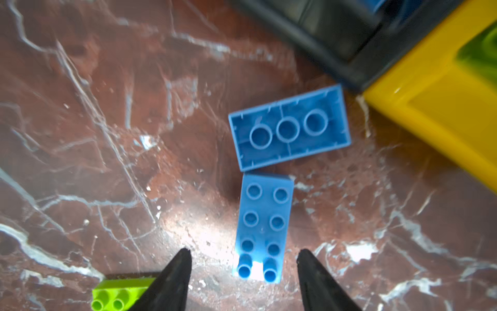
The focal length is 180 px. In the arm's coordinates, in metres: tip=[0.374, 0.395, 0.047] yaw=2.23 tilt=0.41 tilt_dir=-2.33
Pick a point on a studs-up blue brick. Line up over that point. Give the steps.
Studs-up blue brick: at (264, 226)
Spot straight below the gripper: (245, 242)
Offset right in the picture ≈ 0.012 m
Offset up in the picture ≈ 0.009 m
Picture right, in the arm's axes = (cos(yaw), sin(yaw)) = (cos(2.23), sin(2.23)) = (-0.612, 0.790)
Picture up, in the arm's axes = (-sin(yaw), cos(yaw)) = (-0.790, -0.612)
Move = offset right × picture right + offset up × picture up = 0.012 × (-0.612, 0.790) + 0.009 × (-0.790, -0.612) = (-0.014, 0.004) m
Goal = tip + move = (0.374, 0.395) + (-0.014, 0.004) = (0.360, 0.399) m
Distance to move = √((-0.014)² + 0.004²) = 0.015 m
Lined up before moving (within 0.02 m)? 0.015 < 0.02, so yes
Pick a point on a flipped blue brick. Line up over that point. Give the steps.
Flipped blue brick: at (289, 126)
Spot straight below the gripper: (245, 242)
Offset right in the picture ≈ 0.025 m
Offset up in the picture ≈ 0.067 m
Picture right, in the arm's axes = (cos(yaw), sin(yaw)) = (cos(2.23), sin(2.23)) = (-0.612, 0.790)
Picture up, in the arm's axes = (-sin(yaw), cos(yaw)) = (-0.790, -0.612)
Move = offset right × picture right + offset up × picture up = 0.025 × (-0.612, 0.790) + 0.067 × (-0.790, -0.612) = (-0.068, -0.021) m
Goal = tip + move = (0.374, 0.395) + (-0.068, -0.021) = (0.306, 0.374) m
Distance to move = √((-0.068)² + (-0.021)²) = 0.071 m
Lined up before moving (within 0.02 m)? 0.071 ≥ 0.02, so no
